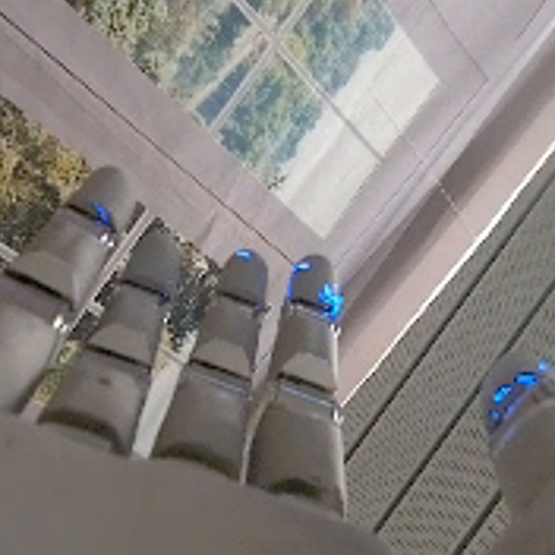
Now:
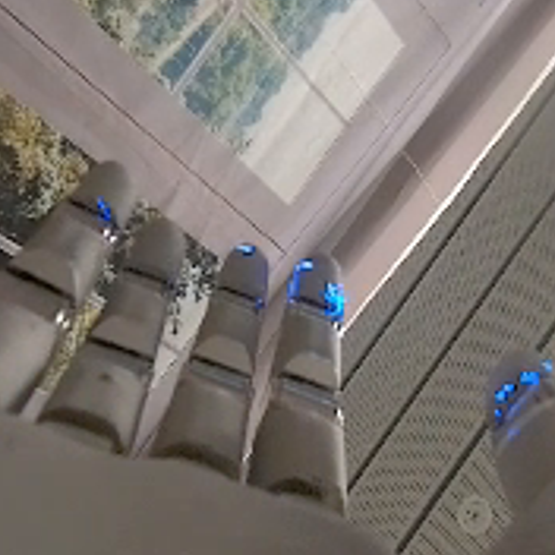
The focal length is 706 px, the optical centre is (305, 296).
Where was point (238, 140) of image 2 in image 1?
[272, 176]
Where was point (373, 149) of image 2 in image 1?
[408, 183]
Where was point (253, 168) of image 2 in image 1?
[288, 203]
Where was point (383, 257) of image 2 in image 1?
[412, 297]
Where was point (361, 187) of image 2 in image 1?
[396, 221]
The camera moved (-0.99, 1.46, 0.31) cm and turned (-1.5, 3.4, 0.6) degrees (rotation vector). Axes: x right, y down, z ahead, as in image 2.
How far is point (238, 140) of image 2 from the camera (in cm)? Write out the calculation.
Same point in image 1: (272, 176)
Lens distortion: small, but non-square pixels can throw off triangulation
Estimated depth ≈ 79.5 cm
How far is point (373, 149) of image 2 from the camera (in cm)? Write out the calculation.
Same point in image 1: (408, 183)
Lens distortion: small, but non-square pixels can throw off triangulation
Estimated depth ≈ 89.7 cm
